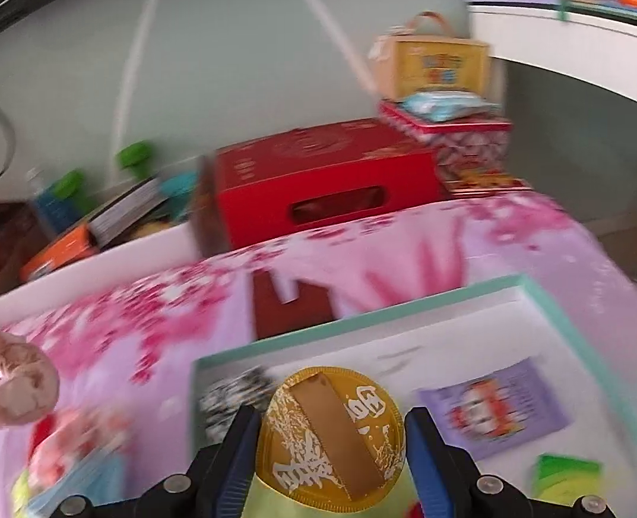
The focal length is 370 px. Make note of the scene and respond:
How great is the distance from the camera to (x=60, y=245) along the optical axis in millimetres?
431

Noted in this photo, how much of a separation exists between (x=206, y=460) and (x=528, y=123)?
102.3cm

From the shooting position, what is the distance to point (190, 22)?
1.797ft

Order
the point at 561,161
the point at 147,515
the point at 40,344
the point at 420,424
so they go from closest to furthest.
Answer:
the point at 147,515 < the point at 420,424 < the point at 40,344 < the point at 561,161

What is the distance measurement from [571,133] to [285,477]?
3.791 ft

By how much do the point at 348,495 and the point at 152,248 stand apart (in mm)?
420

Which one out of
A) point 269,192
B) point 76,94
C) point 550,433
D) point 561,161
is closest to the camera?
point 550,433

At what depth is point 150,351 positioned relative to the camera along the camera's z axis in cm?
31.9

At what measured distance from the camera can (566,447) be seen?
0.18 m

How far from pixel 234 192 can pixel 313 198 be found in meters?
0.11

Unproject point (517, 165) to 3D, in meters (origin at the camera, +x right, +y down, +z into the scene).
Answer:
(0.535, -0.276, 0.874)

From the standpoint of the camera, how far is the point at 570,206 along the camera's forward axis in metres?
0.99

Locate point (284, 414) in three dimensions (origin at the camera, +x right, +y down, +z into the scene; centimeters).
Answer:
(-1.1, 4.9, 10.8)

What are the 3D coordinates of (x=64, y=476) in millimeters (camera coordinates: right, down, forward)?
(-165, 128, 159)

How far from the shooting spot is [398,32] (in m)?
0.58

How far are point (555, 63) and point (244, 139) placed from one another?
588mm

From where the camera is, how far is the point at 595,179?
0.95 metres

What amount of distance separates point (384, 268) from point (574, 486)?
0.872 ft

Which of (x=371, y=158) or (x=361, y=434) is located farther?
(x=371, y=158)

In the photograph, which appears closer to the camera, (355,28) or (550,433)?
(550,433)

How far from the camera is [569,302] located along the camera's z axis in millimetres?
289

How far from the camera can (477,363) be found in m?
0.25

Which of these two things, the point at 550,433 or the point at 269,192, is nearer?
the point at 550,433
